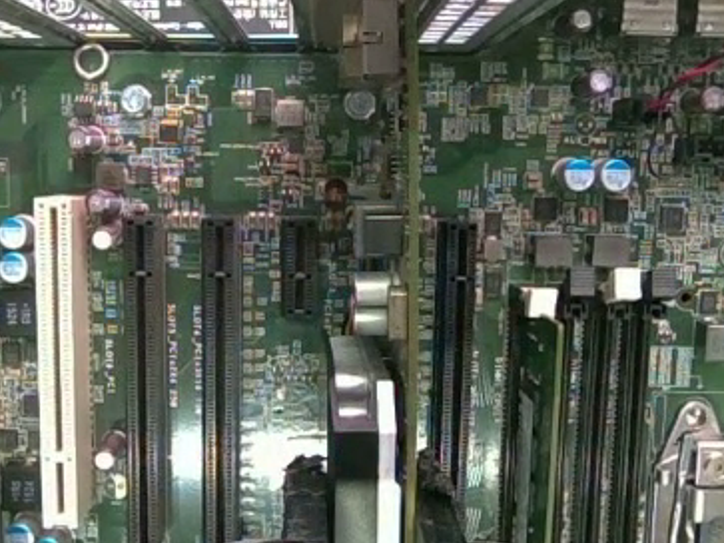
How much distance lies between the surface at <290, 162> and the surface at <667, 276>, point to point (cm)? roughly 9.9 cm
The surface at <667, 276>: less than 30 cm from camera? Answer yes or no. yes
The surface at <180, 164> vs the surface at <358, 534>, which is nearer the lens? the surface at <358, 534>
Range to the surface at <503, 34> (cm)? roughly 18.0 cm
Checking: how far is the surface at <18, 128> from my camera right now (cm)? roughly 20.1 cm
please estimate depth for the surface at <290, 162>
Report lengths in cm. roughly 20.5 cm
